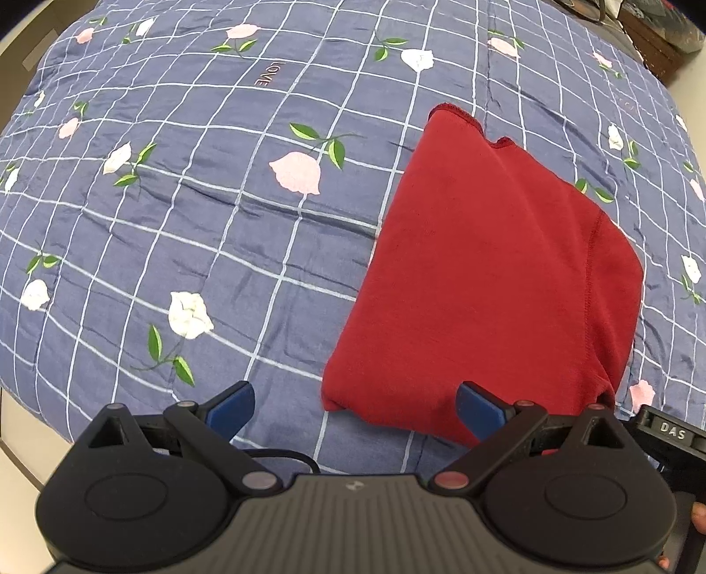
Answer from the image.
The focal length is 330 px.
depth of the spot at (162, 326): 25.0 centimetres
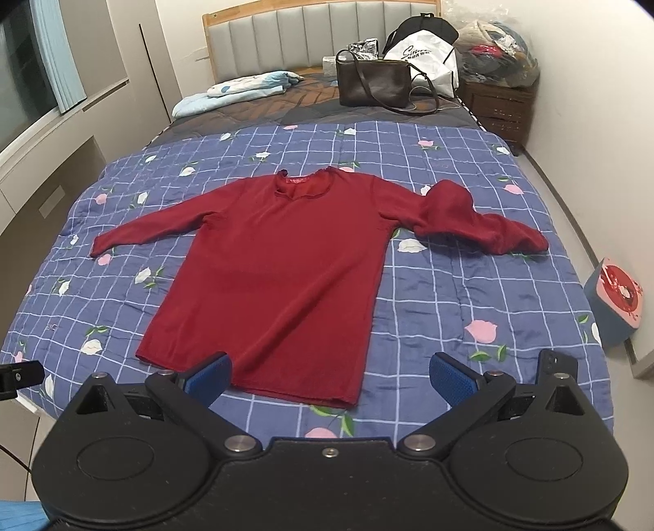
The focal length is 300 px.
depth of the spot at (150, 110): 160.9 centimetres
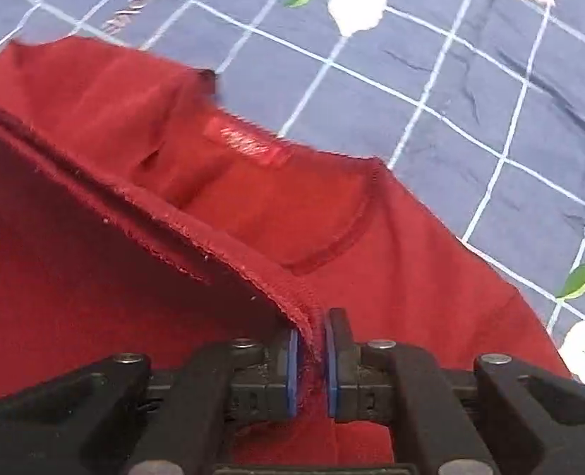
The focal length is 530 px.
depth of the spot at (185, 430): 6.9 centimetres
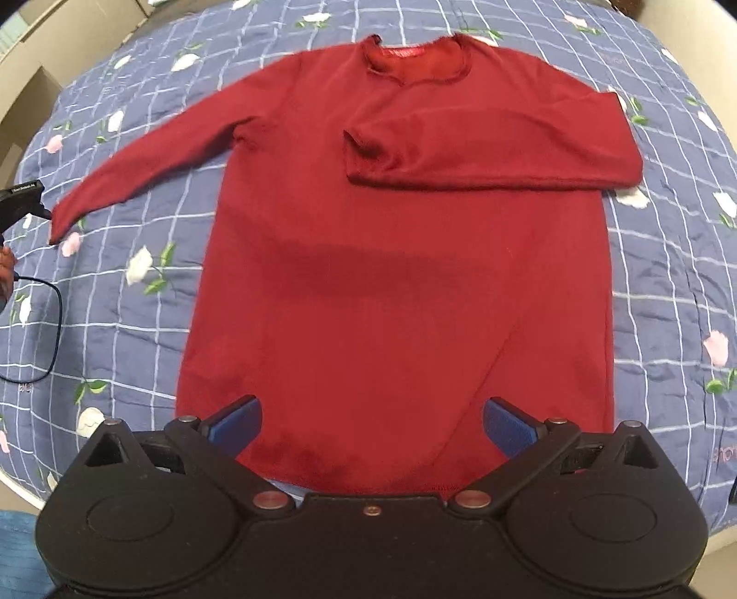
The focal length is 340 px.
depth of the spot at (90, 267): 33.8 centimetres
